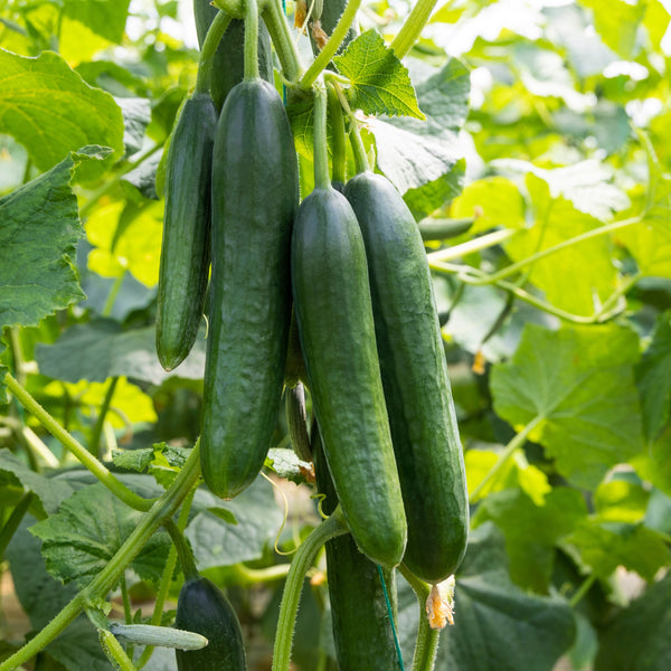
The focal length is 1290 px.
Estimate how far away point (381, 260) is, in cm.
53.5
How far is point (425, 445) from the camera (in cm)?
52.2
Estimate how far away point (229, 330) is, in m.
0.513
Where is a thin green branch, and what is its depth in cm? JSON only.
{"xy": [76, 447], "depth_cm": 63.5}
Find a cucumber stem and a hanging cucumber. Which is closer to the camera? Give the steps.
Cucumber stem: pixel (295, 586), depth ≈ 55.8 cm
Hanging cucumber: pixel (346, 362), depth ≈ 50.6 cm
Comparison: 50.6 < 55.8
Answer: hanging cucumber
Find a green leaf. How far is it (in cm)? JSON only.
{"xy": [112, 356], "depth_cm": 85.1}
